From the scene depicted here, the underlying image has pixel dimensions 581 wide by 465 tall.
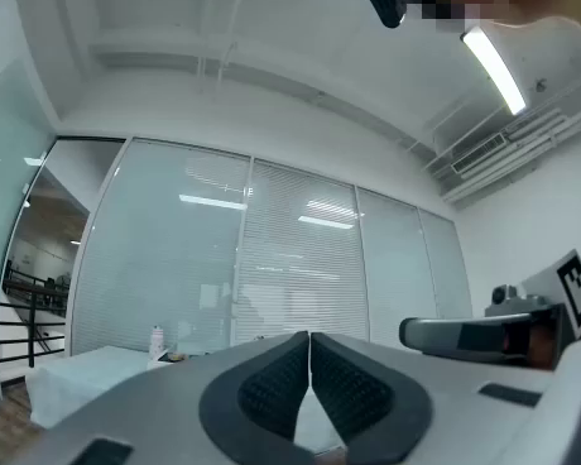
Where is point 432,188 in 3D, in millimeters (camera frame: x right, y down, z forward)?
(2357, -755, 2652)

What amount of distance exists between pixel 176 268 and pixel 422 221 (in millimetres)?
2784

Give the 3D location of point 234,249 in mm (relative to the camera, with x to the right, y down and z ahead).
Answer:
(-400, 120, 1333)

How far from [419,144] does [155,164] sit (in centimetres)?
352.9

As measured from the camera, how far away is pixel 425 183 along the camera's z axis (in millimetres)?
2602

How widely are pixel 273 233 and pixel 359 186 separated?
114.2 cm

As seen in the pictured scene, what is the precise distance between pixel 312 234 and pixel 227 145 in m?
1.10

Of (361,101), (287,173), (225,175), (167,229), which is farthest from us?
(361,101)

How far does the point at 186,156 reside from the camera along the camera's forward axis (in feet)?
4.84

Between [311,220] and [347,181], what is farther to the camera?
[347,181]

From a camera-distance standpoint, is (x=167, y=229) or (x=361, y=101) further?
(x=361, y=101)

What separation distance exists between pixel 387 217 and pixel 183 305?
208.8 cm

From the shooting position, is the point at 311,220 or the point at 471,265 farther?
the point at 471,265

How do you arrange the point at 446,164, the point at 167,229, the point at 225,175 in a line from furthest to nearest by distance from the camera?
the point at 446,164 → the point at 225,175 → the point at 167,229

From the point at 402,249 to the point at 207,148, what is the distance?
2.20 meters

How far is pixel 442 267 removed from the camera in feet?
6.75

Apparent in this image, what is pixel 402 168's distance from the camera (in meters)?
2.49

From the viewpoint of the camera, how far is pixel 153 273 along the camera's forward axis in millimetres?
1096

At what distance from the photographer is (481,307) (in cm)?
188.6

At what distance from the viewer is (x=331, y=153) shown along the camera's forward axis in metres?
2.04

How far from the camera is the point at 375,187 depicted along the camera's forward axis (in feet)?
6.81

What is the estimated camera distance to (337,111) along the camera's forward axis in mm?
2365

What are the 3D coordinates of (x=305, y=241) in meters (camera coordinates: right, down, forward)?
(0.117, 0.077, 1.538)
